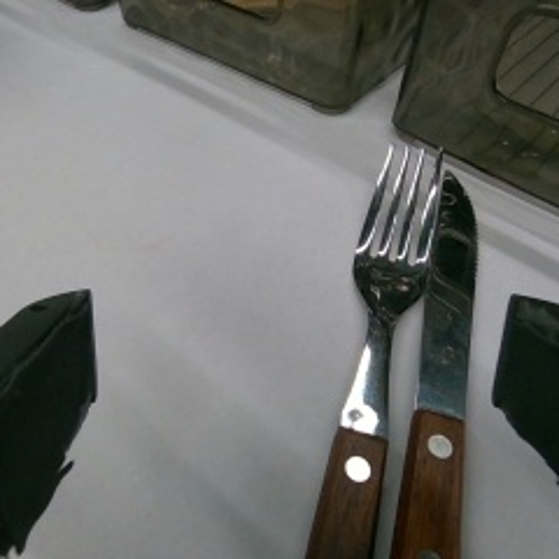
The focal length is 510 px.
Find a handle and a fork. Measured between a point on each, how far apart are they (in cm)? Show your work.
Handle: at (345, 520), depth ~ 11.3 cm
Fork: at (390, 266), depth ~ 16.7 cm
Offset in the image plane ~ 6.4 cm
Depth offset = 16.7 - 11.3 = 5.4 cm
Straight-line distance = sqrt(offset in the image plane**2 + depth offset**2) = sqrt(6.4**2 + 5.4**2) = 8.4 cm
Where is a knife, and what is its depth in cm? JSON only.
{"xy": [427, 513], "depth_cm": 11.4}
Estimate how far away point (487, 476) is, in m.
0.126
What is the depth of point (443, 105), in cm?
19.1
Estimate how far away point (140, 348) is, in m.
0.152
